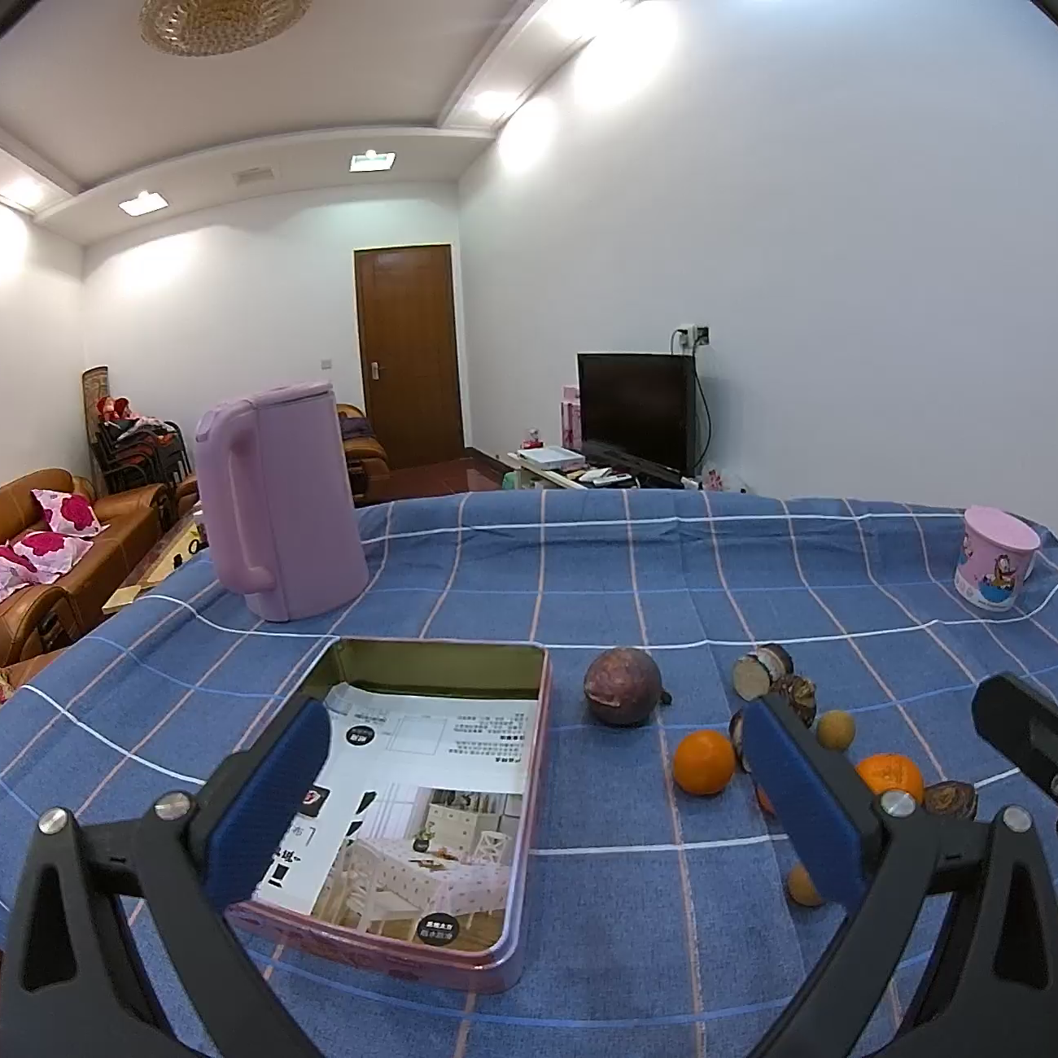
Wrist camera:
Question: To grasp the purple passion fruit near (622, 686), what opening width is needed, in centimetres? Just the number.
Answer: 4.8

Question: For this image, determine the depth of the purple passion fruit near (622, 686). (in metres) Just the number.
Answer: 0.279

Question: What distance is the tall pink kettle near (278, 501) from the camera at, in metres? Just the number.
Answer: 0.402

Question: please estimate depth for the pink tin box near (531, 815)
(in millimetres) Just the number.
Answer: 195

